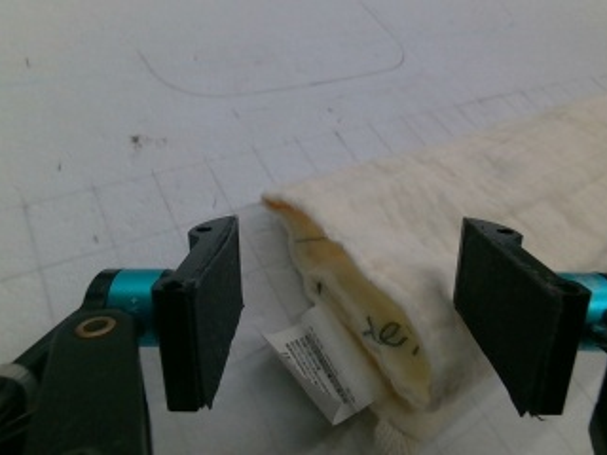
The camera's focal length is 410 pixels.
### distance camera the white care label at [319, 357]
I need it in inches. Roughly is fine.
4

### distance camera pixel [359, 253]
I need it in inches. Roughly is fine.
4

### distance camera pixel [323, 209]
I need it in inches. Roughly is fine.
4

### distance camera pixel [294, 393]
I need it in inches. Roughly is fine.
5

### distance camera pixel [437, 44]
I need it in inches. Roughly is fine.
10

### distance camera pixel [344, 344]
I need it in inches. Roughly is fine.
4

